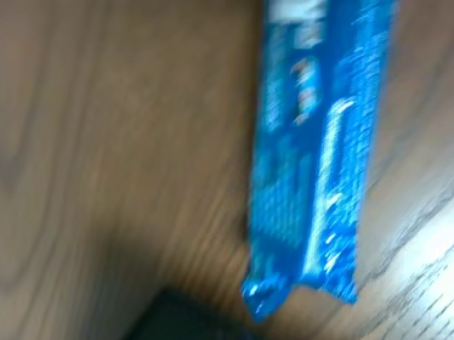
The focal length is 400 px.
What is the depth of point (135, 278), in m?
0.255
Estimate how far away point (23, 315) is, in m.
0.317
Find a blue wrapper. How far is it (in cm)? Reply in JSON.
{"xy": [325, 37], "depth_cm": 12.0}
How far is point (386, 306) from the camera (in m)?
0.202
